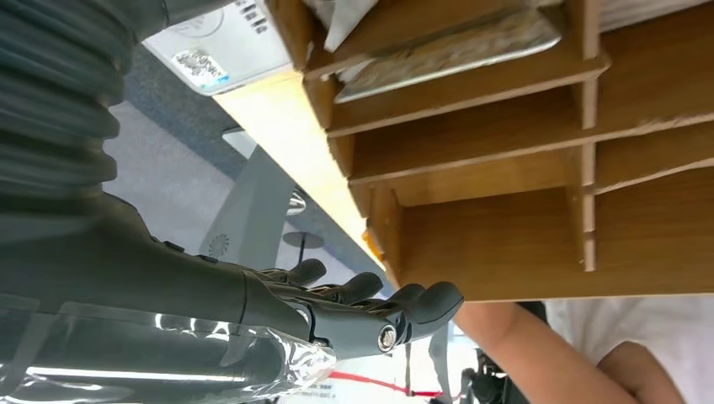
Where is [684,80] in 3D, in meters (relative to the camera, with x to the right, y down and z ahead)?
(0.122, -0.045, 0.138)

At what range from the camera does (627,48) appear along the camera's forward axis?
154mm

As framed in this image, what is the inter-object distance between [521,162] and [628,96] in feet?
0.22

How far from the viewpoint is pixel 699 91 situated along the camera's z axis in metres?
0.13

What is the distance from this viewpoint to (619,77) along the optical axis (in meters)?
0.15

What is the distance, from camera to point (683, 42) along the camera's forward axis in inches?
5.74

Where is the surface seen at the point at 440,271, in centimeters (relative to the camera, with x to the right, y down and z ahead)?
(4.8, 4.0, 21.6)

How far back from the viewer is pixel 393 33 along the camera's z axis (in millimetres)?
136

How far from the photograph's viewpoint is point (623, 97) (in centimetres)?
14.4

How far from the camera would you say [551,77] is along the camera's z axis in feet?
0.42

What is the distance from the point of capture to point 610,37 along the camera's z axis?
0.16 metres

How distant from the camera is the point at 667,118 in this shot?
13.4cm

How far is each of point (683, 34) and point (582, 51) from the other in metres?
0.06

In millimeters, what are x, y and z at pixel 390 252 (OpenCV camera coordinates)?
(20, 29, 216)
